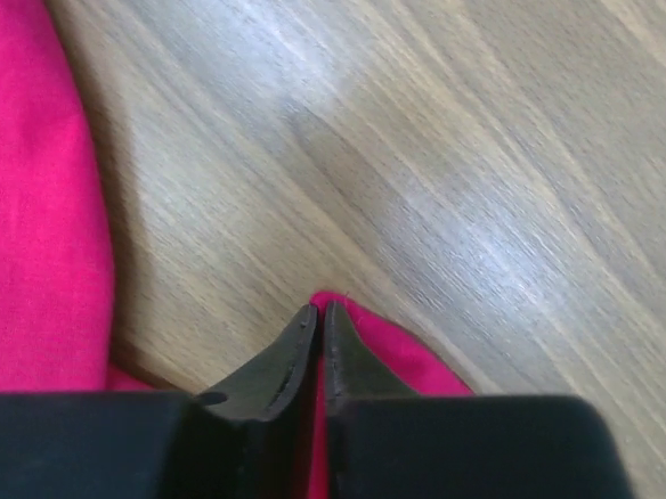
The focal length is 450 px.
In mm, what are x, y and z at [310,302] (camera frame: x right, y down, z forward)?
(-7, 17, 146)

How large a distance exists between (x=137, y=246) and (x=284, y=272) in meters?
0.047

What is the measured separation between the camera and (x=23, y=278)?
14.2cm

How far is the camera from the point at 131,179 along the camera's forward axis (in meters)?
0.137

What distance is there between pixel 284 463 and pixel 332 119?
9.7 cm

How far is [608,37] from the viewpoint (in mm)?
124

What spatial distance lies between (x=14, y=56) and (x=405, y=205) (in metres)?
0.117

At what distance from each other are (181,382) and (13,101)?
100mm

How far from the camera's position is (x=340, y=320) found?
124mm

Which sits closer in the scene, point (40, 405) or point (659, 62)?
point (40, 405)

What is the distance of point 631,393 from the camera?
0.155 m

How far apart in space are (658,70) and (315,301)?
0.121m

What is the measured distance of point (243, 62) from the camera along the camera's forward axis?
127mm

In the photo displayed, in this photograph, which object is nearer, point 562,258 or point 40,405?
point 40,405

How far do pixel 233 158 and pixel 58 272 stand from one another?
66 millimetres

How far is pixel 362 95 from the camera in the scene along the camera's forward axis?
12.9 cm

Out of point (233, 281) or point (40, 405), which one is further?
point (233, 281)

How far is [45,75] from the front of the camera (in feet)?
0.413

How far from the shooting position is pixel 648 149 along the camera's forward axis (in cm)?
13.2

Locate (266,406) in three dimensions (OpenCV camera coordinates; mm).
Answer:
(-10, 24, 69)

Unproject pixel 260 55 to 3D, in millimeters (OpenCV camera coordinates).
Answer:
(-20, -54, 127)
